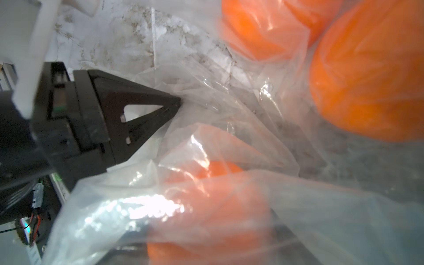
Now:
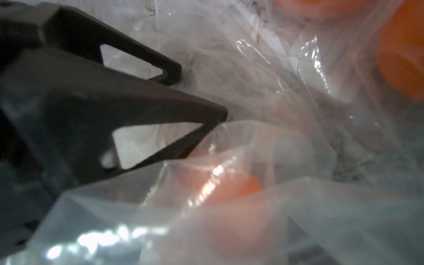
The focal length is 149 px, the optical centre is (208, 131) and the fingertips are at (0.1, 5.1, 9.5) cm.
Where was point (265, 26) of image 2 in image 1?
[236, 65]
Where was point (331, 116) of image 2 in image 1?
[287, 135]
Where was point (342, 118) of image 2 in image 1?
[294, 137]
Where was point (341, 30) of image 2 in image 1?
[287, 72]
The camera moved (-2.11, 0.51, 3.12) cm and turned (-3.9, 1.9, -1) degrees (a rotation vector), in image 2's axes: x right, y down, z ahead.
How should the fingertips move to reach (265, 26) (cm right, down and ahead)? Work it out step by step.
In image 1: (236, 65)
Lens distortion: small
Corrected for the turn = (236, 65) rotated by (3.9, -1.9, 1) degrees = (233, 53)
Disparity in x = 233 - 265 = -32 px
Pixels from centre = 233 - 208 = 25 px
Depth = (focal length * move right - pixels from centre * move ahead) / disparity = (149 * (-2.11) - 25 * 3.12) / (-32) = (-314.39 - 78) / (-32) = -392.39 / (-32) = 12.3 cm
Right of the camera ~ 4.7 cm
Down from the camera ~ -8.1 cm
Offset = (right, down, depth) - fingertips = (4.7, -8.1, 12.3) - (0.1, 5.1, 9.5) = (4.6, -13.2, 2.8) cm
Between the fingers? no
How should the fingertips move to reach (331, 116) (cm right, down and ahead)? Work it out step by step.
In image 1: (287, 135)
Lens distortion: small
Corrected for the turn = (287, 135) rotated by (3.9, -1.9, 1) degrees = (281, 126)
Disparity in x = 281 - 331 = -50 px
Pixels from centre = 281 - 208 = 73 px
Depth = (focal length * move right - pixels from centre * move ahead) / disparity = (149 * (-2.11) - 73 * 3.12) / (-50) = (-314.39 - 227.76) / (-50) = -542.15 / (-50) = 10.8 cm
Right of the camera = (x - centre x) * depth / focal length = (331 - 208) * 10.8 / 149 = 8.9 cm
Down from the camera = (y - centre y) * depth / focal length = (116 - 131) * 10.8 / 149 = -1.1 cm
Offset = (right, down, depth) - fingertips = (8.9, -1.1, 10.8) - (0.1, 5.1, 9.5) = (8.8, -6.2, 1.3) cm
Between the fingers? no
